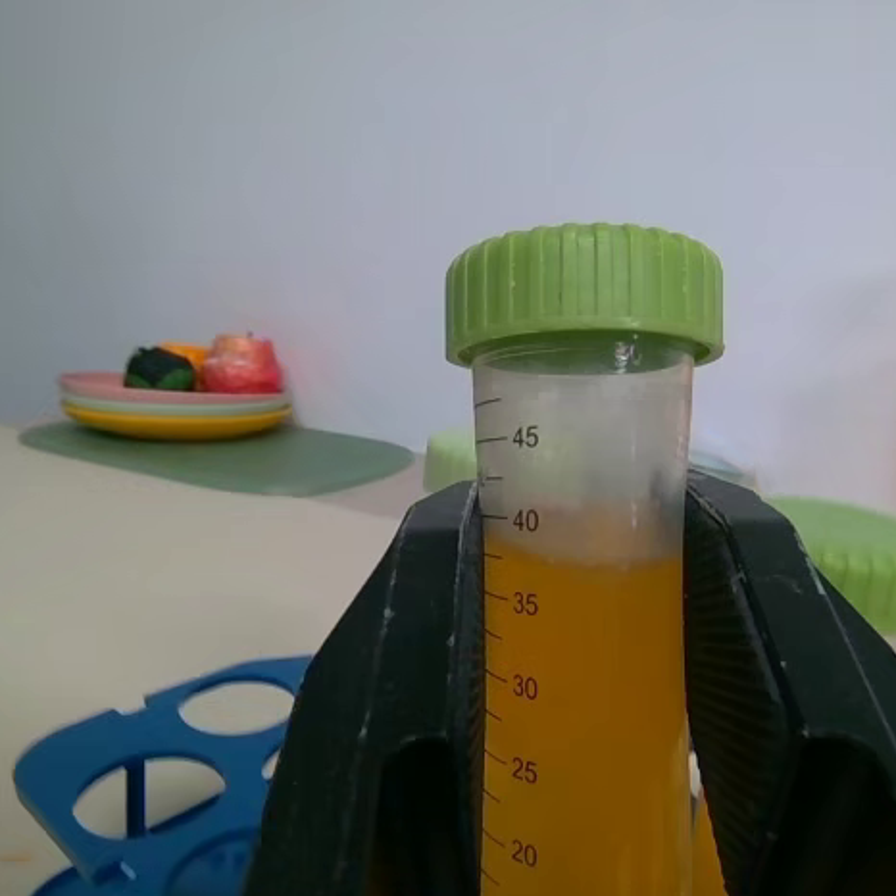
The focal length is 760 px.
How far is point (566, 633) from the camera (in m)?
0.087
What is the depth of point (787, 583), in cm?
6.8
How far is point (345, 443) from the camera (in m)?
0.687
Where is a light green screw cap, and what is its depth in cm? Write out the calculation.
Position in the image: (570, 277)
Endpoints: (446, 294), (721, 292)
Apparent span = √((721 - 446)² + (294 - 292)²) = 275 px
True span ≈ 3.2 cm
Distance = focal length · true span / apparent span = 760 · 3.2 / 275 = 8.8 cm
